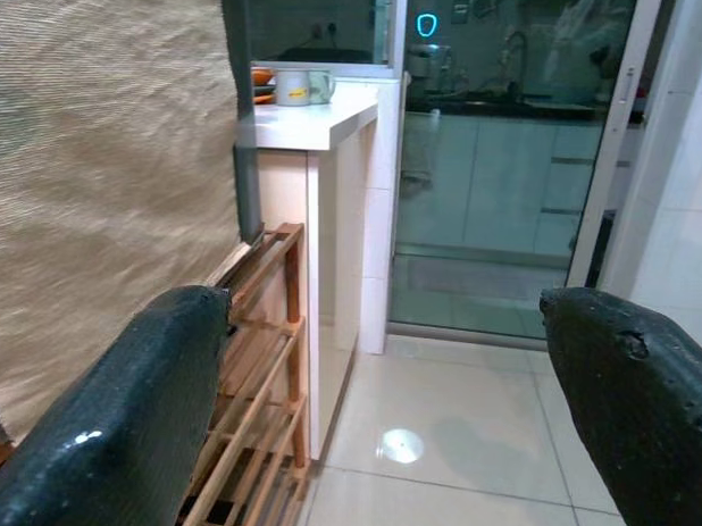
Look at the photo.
What is the true 3D distance from the point at (8, 376) to the point at (265, 376)?
a. 19.5 inches b. 12.4 inches c. 30.6 inches
a
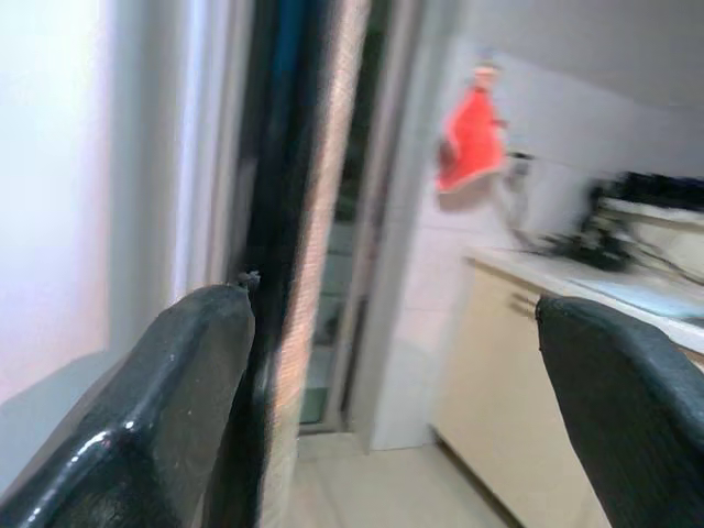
What is the true 3D distance from the point at (568, 402) to the point at (605, 331)?
0.8 inches.
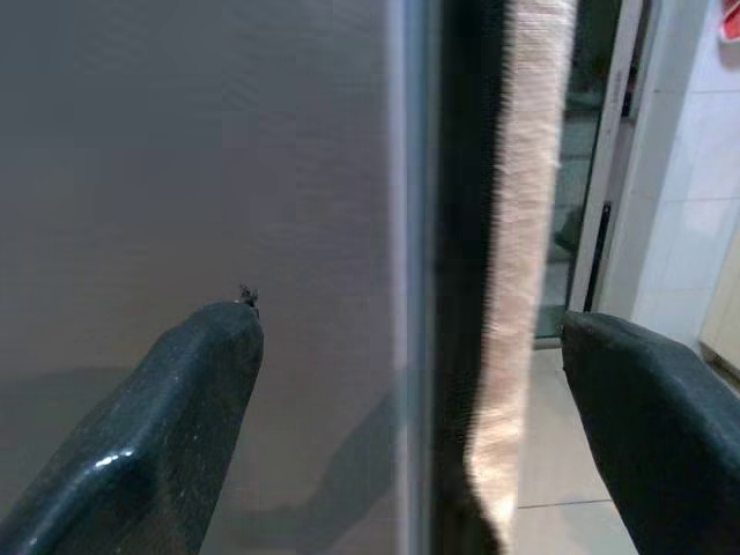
What is the true 3D distance from the point at (651, 130) to the point at (207, 331)?
a. 49.3 inches b. 24.2 inches c. 11.9 inches d. 100.6 inches
a
